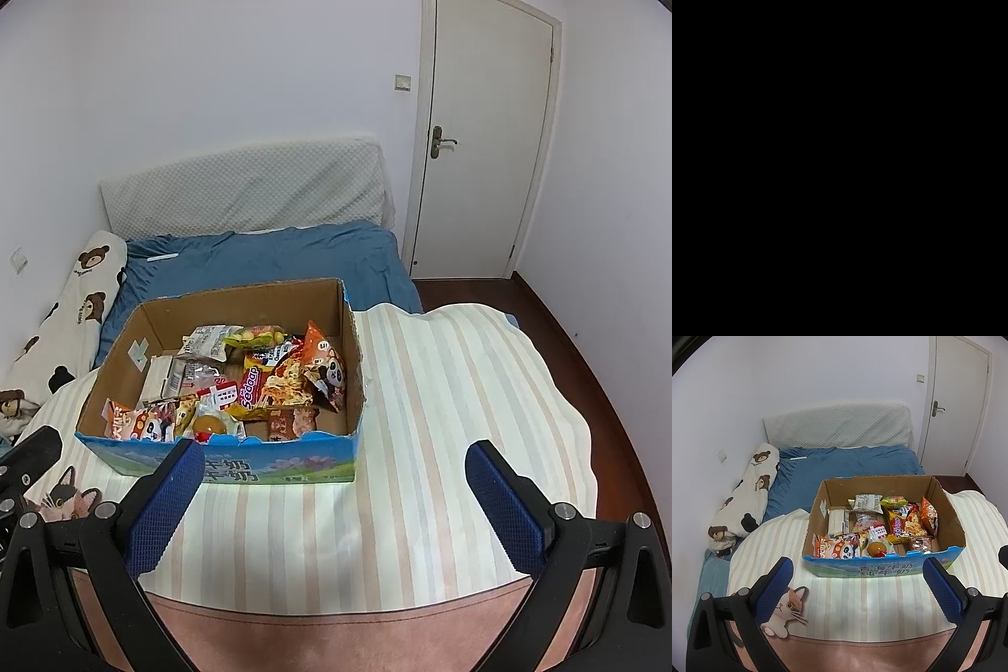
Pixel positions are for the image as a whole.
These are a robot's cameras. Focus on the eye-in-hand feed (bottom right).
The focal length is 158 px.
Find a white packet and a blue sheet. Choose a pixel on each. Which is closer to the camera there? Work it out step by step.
White packet: pixel (866, 502), depth ≈ 42.3 cm
Blue sheet: pixel (856, 463), depth ≈ 127.9 cm
Comparison: 42.3 < 127.9
Closer: white packet
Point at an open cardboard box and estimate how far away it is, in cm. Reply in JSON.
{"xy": [948, 514], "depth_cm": 33.6}
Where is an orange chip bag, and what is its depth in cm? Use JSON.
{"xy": [929, 514], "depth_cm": 36.9}
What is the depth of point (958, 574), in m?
0.295
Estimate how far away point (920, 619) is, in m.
0.258
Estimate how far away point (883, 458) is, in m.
1.341
